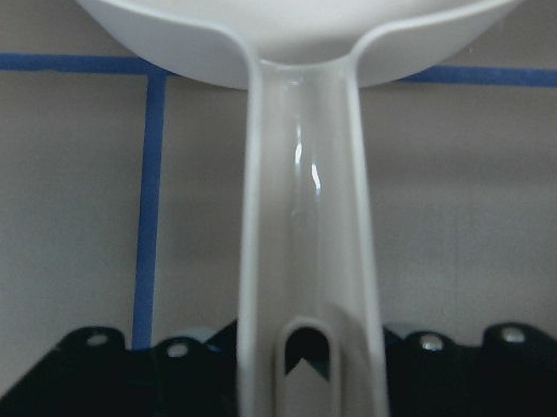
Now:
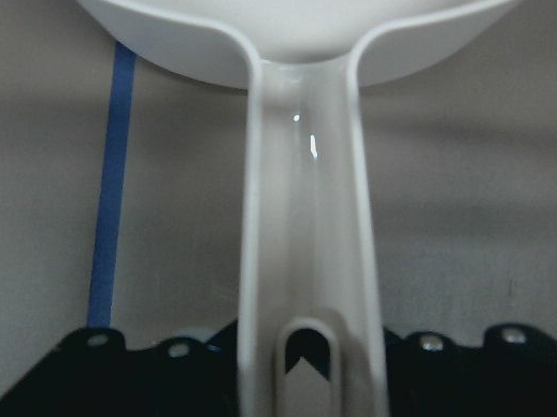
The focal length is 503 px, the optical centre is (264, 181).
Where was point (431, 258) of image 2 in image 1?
hidden
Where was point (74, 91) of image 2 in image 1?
[109, 195]
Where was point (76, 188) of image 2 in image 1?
[113, 281]
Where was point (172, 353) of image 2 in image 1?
on the gripper
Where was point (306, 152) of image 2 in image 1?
moved
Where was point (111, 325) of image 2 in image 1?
hidden
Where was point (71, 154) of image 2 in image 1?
[108, 251]
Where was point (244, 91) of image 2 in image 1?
hidden
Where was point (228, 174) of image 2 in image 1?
hidden
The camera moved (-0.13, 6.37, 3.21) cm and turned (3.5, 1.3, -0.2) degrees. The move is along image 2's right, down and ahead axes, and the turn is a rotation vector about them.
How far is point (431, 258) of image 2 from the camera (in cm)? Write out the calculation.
Match in image 1: hidden, so can't triangulate
Depth ≈ 21.8 cm
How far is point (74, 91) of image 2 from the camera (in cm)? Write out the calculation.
Match in image 1: (109, 195)
Lens distortion: small
Without the rotation = (109, 195) rotated by (-3.5, -1.3, 0.2) degrees = (96, 225)
Parallax in y = 225 − 91 = 134 px
Pixels from centre = 225 − 181 = 44 px
Depth = (focal length × move down − pixels from centre × move ahead) / parallax = (503 × 6.37 − 44 × 3.21) / 134 = (3204.11 − 141.24) / 134 = 3062.87 / 134 = 22.9 cm
